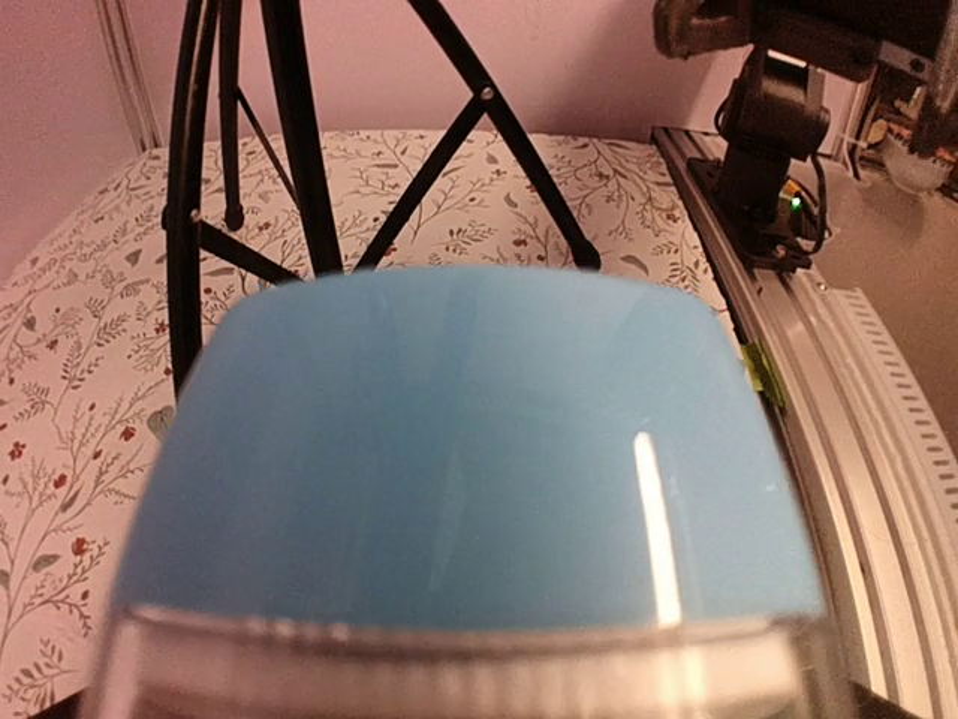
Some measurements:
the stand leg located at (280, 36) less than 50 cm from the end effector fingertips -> yes
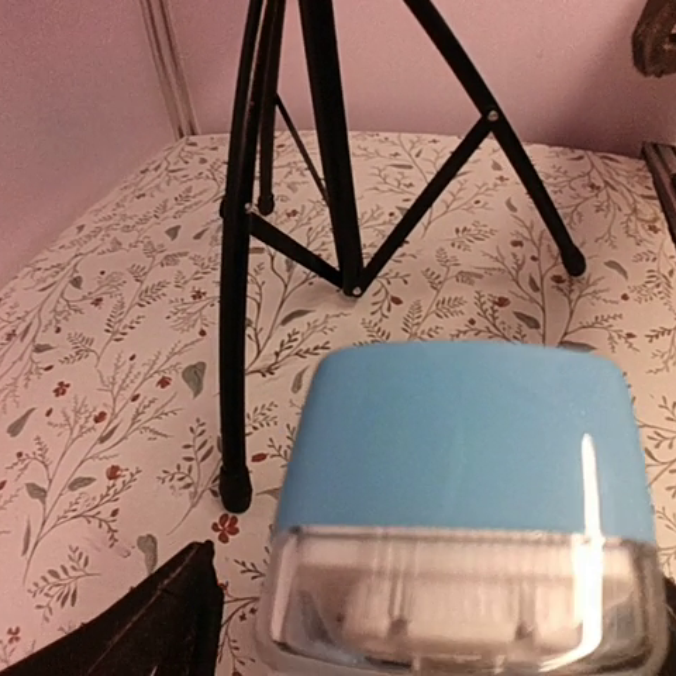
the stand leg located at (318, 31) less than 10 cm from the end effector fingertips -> no
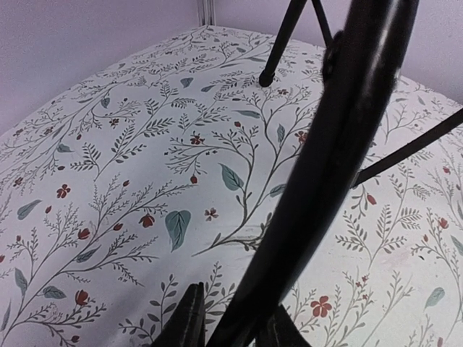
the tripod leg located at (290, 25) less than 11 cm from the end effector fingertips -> no
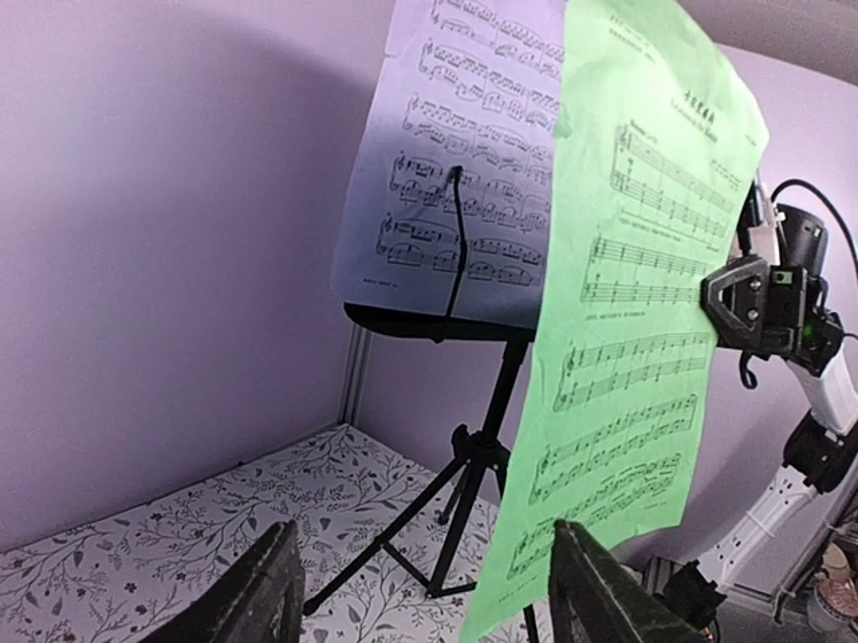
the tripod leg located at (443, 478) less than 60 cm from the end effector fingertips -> yes
